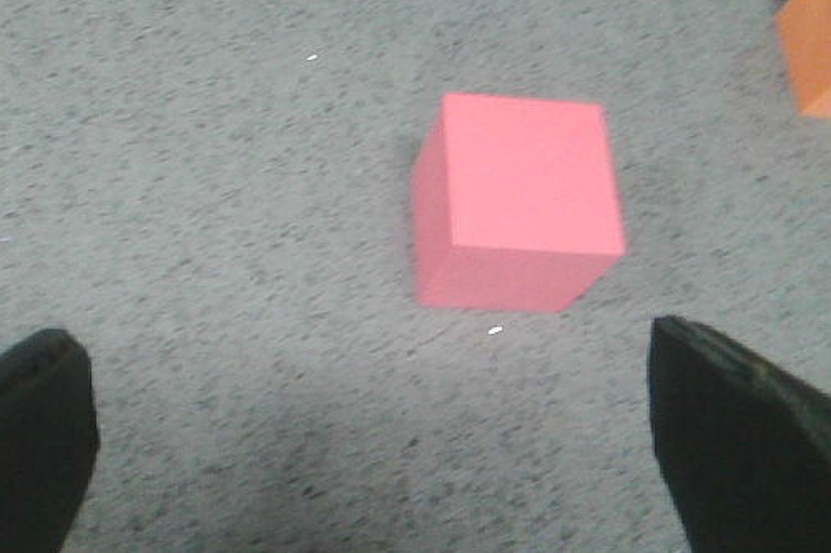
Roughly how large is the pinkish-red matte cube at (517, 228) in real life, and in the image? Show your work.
Physical size ≈ 8.2 cm
Opposite edges: (514, 310), (523, 99)
Size in the image = √((523 − 514)² + (310 − 99)²) = 211 px
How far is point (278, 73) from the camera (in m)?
0.359
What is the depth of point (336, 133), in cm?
35.0
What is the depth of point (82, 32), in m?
0.353
